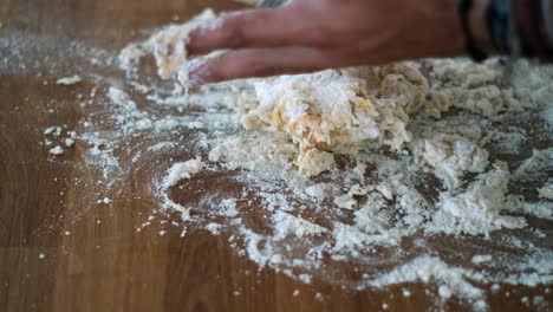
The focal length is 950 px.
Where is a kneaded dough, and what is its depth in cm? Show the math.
Pixel: (339, 110)
Edges: (242, 122), (422, 101)
Size in pixels = √((422 - 242)² + (122 - 101)²) = 181 px
Actual size ≈ 10.5 cm
Depth = focal length × actual size / size in pixels = 950 × 10.5 / 181 = 55.1 cm
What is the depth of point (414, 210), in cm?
52.6
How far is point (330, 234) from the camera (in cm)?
51.6
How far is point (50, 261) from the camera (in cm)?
50.6
